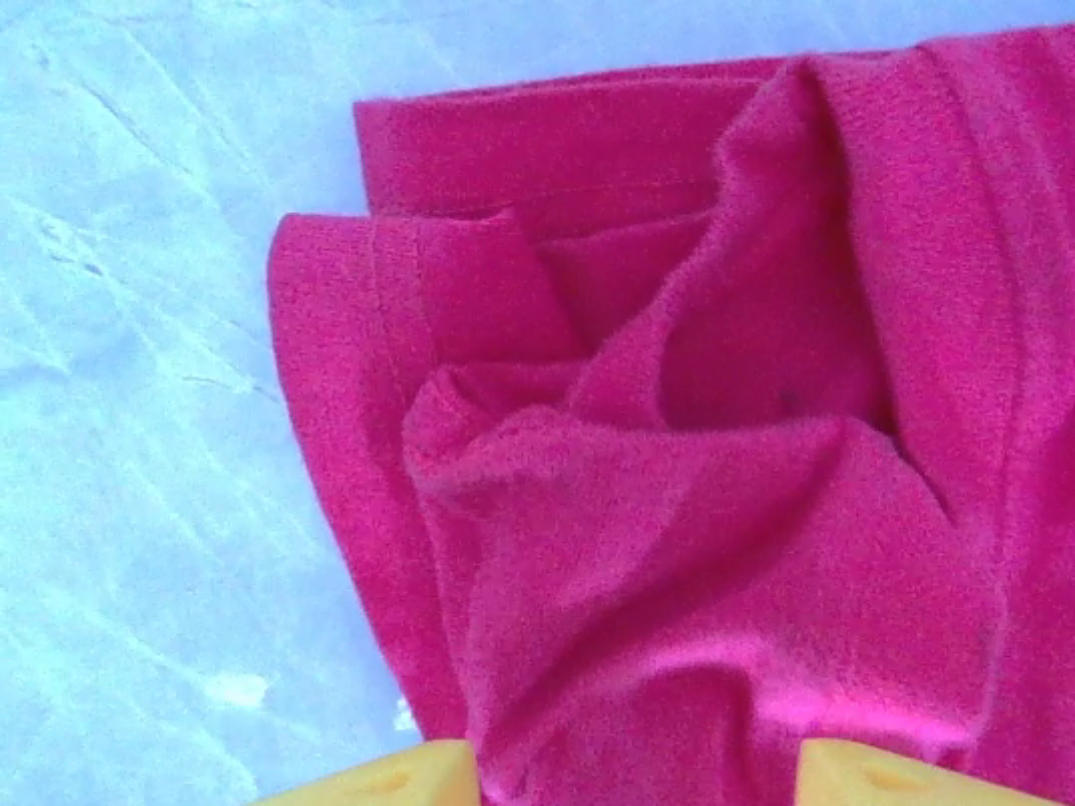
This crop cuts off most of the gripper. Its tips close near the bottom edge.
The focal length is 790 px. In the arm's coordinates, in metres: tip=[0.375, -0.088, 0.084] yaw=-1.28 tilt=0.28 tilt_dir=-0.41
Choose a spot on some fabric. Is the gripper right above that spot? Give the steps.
Fabric: at (759, 406)
Going straight down, the gripper lands at: (610, 701)
Gap right in the picture ≈ 0.027 m
Gap up in the picture ≈ 0.039 m
Picture right, in the arm's axes = (cos(yaw), sin(yaw)) = (cos(-1.28), sin(-1.28)) = (0.287, -0.958)
Picture up, in the arm's axes = (-sin(yaw), cos(yaw)) = (0.958, 0.287)
Move = gap right × picture right + gap up × picture up = 0.027 × (0.287, -0.958) + 0.039 × (0.958, 0.287) = (0.045, -0.015) m
Target = tip + move = (0.375, -0.088) + (0.045, -0.015) = (0.420, -0.103) m
Distance to move = √(0.045² + (-0.015)²) = 0.047 m
Lined up (within 0.02 m)? 0.047 ≥ 0.02, so no
